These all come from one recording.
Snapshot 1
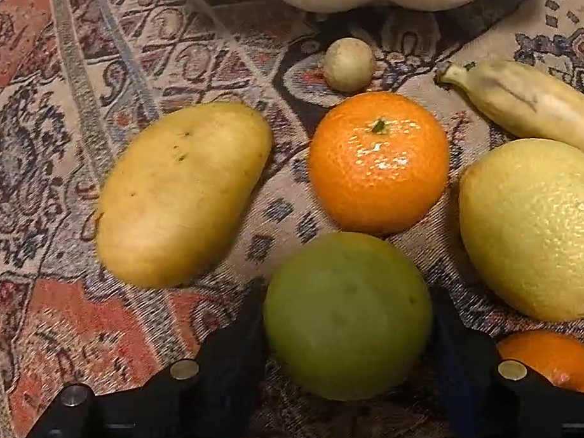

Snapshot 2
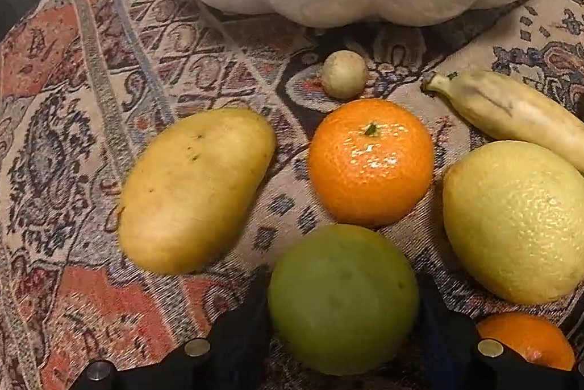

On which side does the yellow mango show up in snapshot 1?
Left.
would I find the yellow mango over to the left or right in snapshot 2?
Left.
